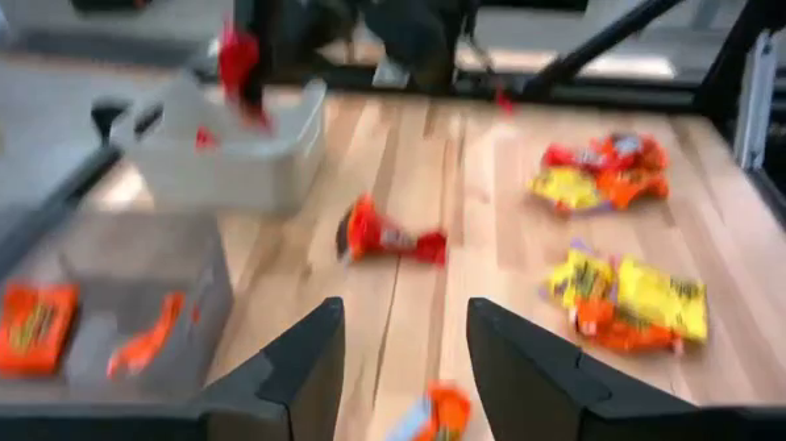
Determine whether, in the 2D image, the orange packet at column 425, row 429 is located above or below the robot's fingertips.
below
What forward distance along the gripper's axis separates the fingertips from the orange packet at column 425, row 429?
4.7 inches
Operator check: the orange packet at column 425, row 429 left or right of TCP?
right
